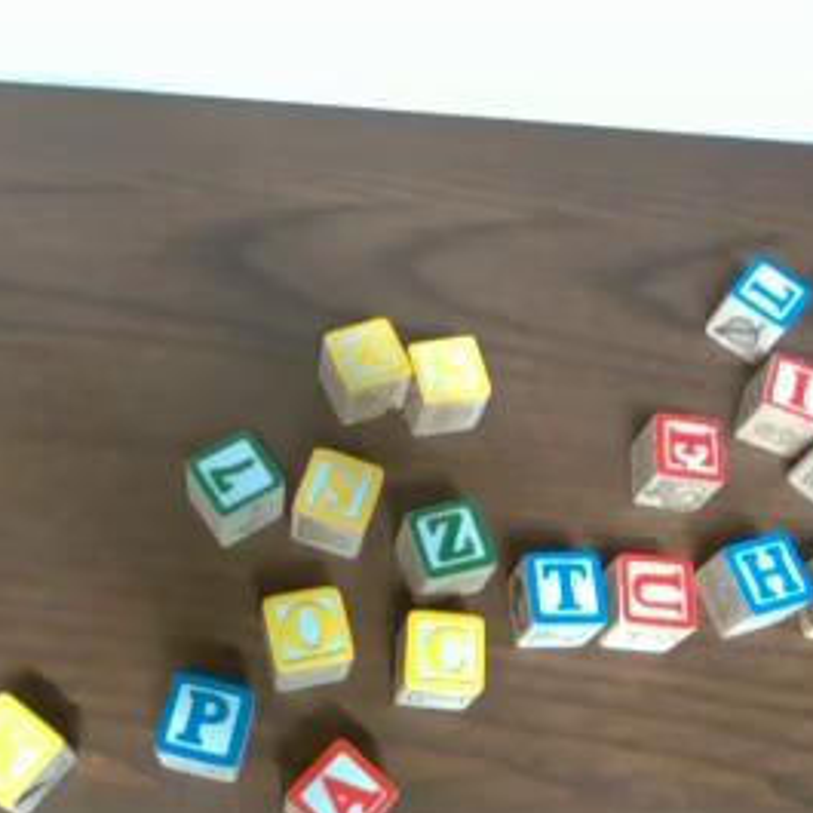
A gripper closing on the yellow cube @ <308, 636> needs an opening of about 1.2 in.
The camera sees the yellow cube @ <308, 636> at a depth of 14.7 in.
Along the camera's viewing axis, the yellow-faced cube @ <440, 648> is 14.8 in out.
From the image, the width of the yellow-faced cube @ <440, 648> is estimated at 1.2 in.
